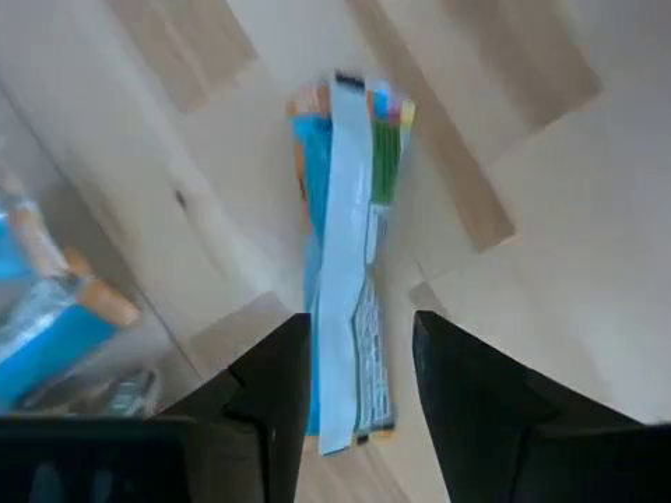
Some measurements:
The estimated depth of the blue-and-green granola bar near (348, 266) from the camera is 14.8 cm.
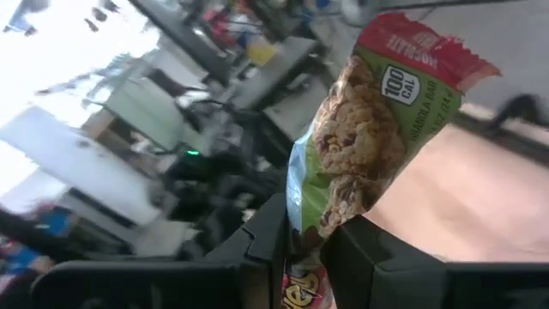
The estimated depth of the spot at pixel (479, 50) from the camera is 172.3 cm.
